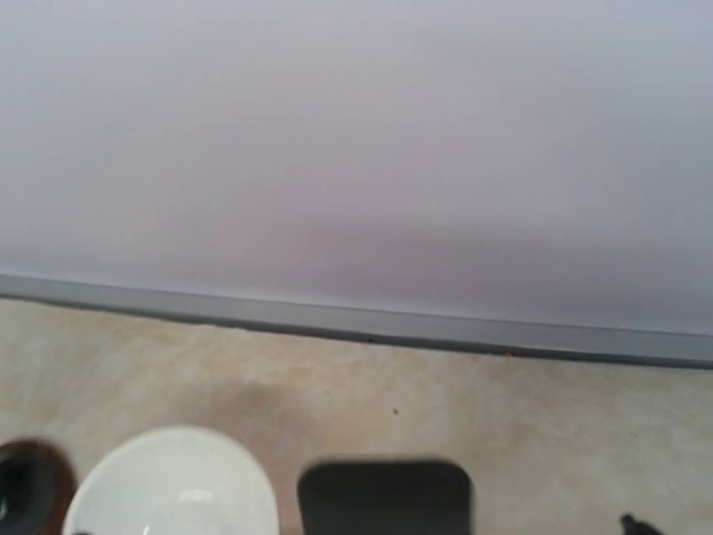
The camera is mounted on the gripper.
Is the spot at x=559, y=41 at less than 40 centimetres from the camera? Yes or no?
yes
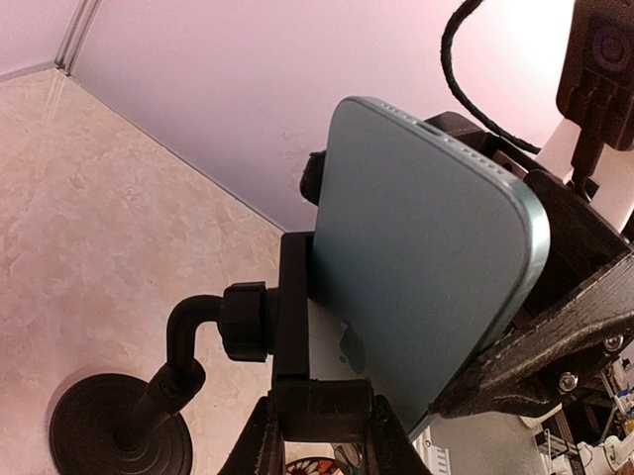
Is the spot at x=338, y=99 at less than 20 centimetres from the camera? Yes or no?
no
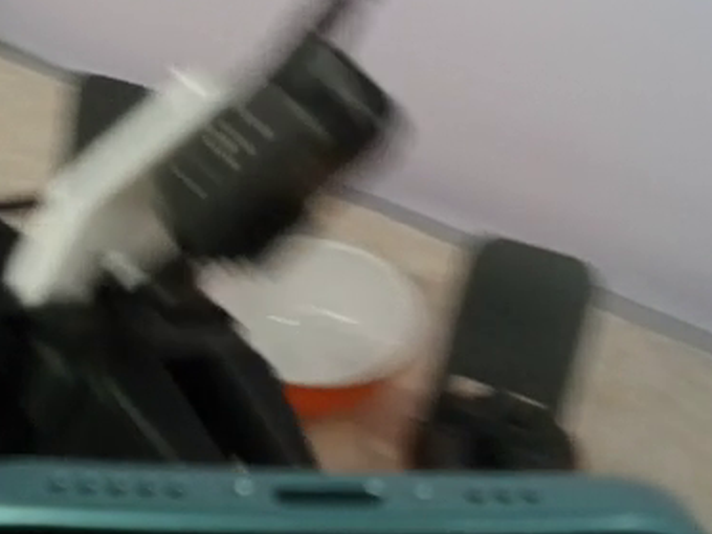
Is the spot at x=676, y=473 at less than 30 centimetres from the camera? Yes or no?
no
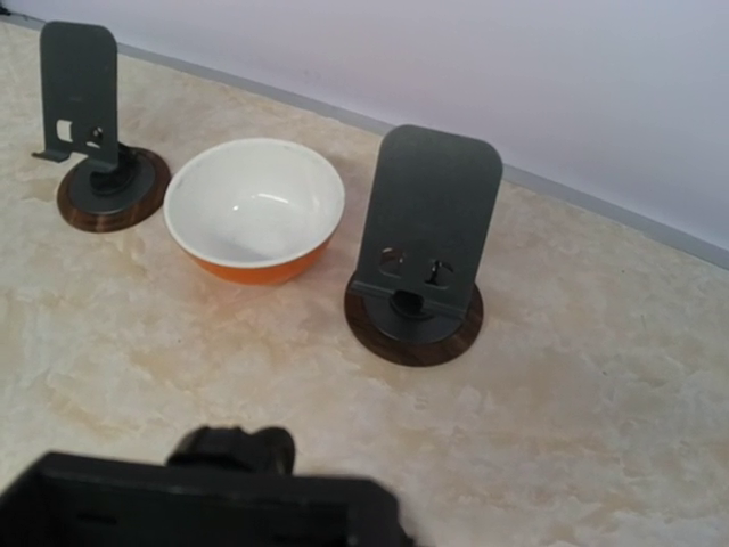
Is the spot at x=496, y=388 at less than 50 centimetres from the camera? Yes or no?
yes
